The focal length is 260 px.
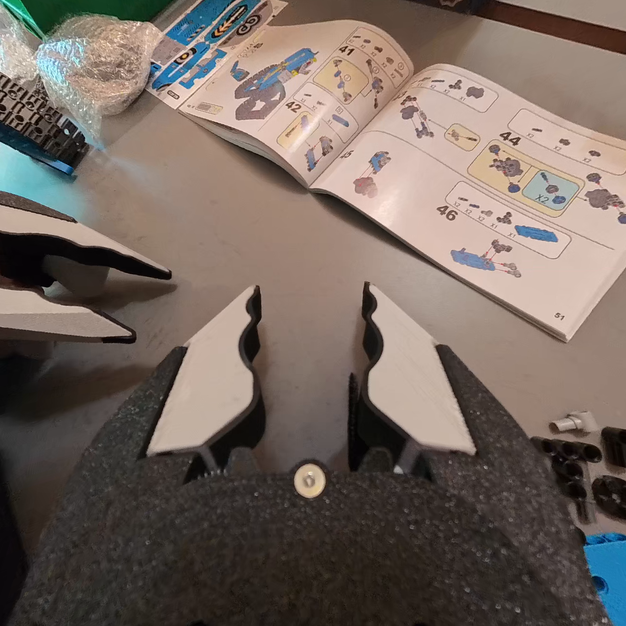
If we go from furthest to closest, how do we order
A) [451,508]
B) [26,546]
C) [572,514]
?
[26,546], [572,514], [451,508]

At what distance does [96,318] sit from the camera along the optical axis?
14.4cm

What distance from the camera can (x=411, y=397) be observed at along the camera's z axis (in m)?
0.07

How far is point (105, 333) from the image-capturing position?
14.7cm

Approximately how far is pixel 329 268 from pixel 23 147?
0.33 meters

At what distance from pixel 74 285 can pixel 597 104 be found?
38.3 cm

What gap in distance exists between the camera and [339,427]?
14.7 cm

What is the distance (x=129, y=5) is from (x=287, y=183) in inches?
13.56

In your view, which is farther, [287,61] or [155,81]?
[155,81]

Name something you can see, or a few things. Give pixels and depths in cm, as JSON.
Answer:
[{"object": "table", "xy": [220, 210], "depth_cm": 21.6}, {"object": "sticker sheet", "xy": [203, 51], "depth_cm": 29.0}, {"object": "open instruction booklet", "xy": [423, 162], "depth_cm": 17.3}, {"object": "black-and-blue assembly", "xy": [37, 125], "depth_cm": 24.2}]

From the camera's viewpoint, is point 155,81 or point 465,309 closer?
point 465,309

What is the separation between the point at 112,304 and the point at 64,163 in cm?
17.2

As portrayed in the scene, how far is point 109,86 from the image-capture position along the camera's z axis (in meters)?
0.26

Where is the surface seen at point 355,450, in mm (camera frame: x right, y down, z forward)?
(23, 74, 142)

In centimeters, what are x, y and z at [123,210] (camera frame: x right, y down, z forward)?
(-17.3, -9.4, 24.1)

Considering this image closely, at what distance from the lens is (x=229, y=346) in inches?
3.59

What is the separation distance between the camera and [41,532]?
0.17m

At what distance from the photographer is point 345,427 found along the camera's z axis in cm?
14.7
